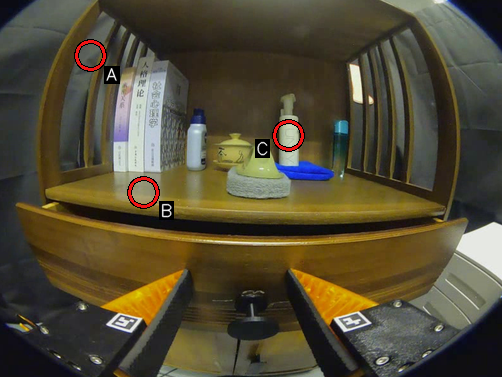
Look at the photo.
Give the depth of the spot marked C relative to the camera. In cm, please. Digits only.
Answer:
42.4
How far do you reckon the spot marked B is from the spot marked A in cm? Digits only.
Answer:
102.6
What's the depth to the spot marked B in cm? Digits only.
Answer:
22.1
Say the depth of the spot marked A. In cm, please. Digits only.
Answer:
55.0
